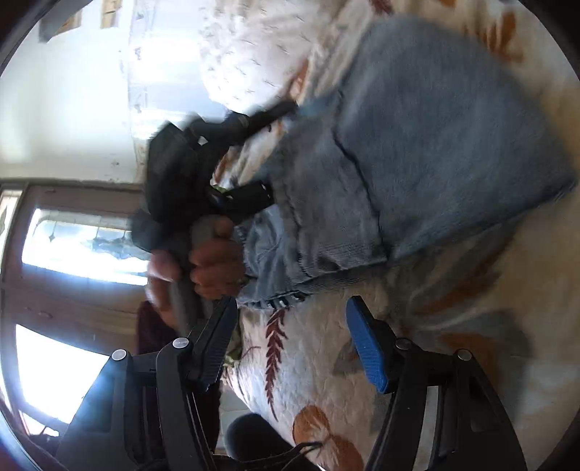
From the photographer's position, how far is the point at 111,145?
87.2cm

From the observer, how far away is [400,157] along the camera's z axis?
110 mm

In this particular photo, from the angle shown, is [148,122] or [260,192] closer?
[260,192]

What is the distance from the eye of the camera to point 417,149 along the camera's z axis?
0.099 m

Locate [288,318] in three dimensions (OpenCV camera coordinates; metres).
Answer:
(0.000, 0.097, 0.266)

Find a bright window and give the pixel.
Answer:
(65, 238)

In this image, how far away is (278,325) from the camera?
28.5 centimetres

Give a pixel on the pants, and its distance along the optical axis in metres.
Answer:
(416, 144), 0.099 metres

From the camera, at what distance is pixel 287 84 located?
0.359 m

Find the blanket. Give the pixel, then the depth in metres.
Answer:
(326, 380), 0.176 metres

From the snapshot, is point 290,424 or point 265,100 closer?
point 290,424

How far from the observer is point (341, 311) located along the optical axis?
0.578ft

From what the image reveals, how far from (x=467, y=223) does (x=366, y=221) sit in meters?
0.065

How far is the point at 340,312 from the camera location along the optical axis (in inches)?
6.93

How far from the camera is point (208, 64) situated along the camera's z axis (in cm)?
38.6

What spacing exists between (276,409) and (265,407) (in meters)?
0.053

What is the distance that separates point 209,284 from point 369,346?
12.7cm

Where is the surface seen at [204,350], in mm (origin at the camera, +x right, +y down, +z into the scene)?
(-32, 42, 74)

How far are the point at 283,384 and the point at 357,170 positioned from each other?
0.267 m

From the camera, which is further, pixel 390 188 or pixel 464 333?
pixel 390 188
